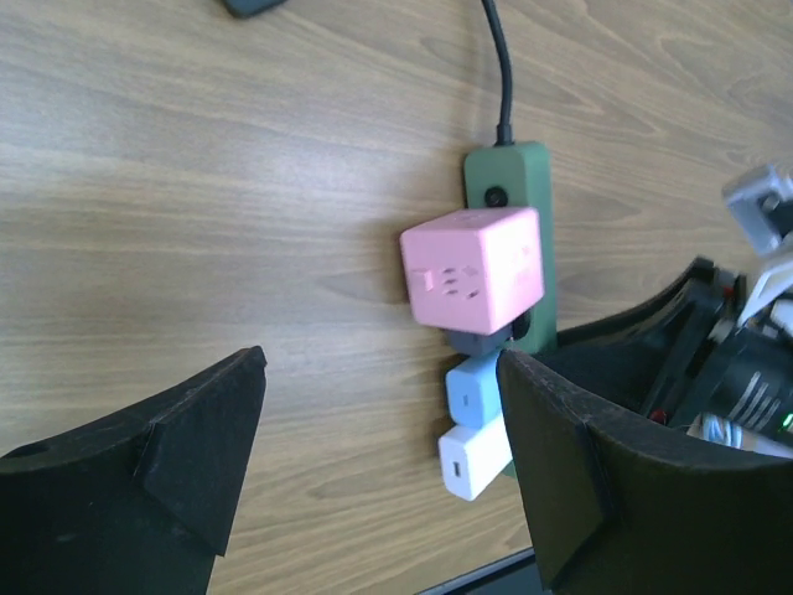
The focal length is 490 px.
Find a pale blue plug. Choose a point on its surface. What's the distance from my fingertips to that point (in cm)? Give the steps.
Where the fingertips would meet: at (380, 357), depth: about 14.9 cm
Pale blue plug: at (472, 384), depth: about 31.4 cm
Ahead = object depth - fingertip depth = 31.4 - 14.9 = 16.5 cm
Right of the fingertips: about 5.3 cm
Down from the fingertips: about 3.6 cm
Total distance = sqrt(ahead^2 + right^2 + down^2) = sqrt(16.5^2 + 5.3^2 + 3.6^2) = 17.7 cm
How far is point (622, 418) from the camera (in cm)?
9.1
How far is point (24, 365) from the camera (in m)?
0.212
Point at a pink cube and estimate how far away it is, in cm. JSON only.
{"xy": [472, 260], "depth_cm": 26.7}
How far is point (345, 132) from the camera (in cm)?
27.3
